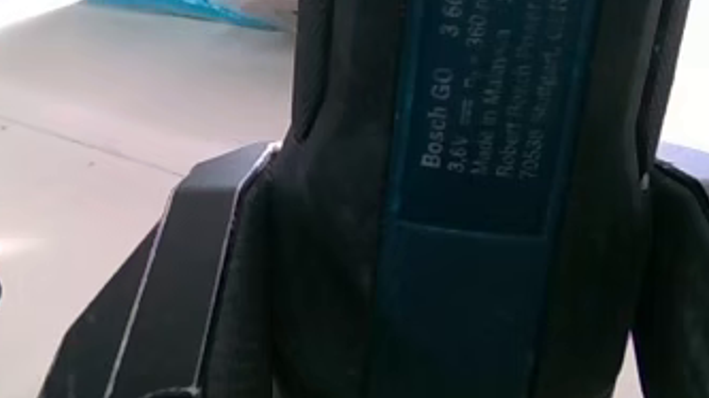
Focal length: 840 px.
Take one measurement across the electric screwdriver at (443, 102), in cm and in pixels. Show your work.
True span ≈ 3.1 cm
Opposite edges: (295, 88), (659, 123)
Apparent span = √((659 − 295)² + (123 − 88)²) = 366 px
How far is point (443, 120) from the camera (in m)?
0.068
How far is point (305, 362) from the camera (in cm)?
8.0
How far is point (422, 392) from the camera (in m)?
0.075
